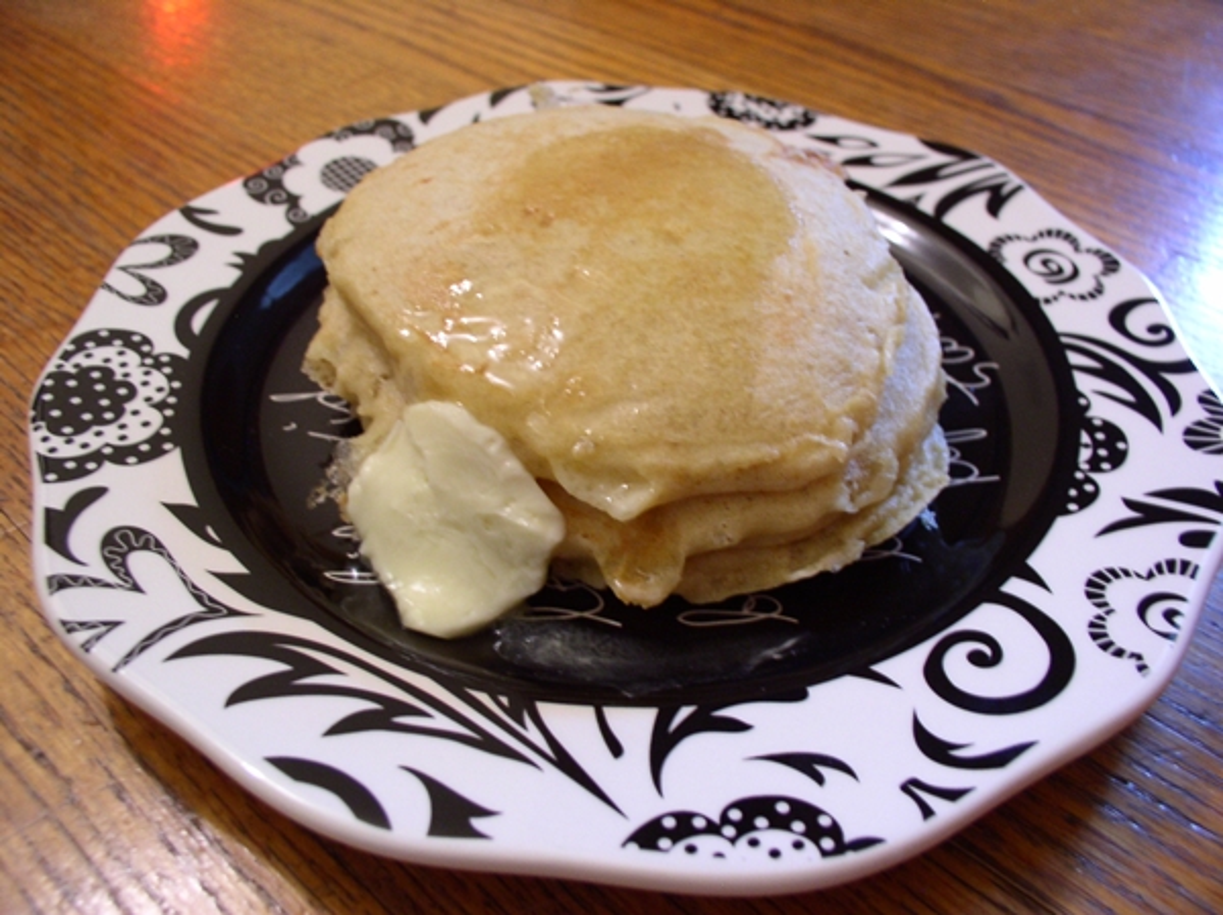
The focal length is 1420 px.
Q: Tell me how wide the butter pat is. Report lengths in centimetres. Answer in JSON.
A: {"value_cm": 3.9}
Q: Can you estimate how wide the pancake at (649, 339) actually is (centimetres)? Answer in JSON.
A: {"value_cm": 11.6}
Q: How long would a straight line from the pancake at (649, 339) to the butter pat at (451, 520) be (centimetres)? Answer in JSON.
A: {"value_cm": 4.7}
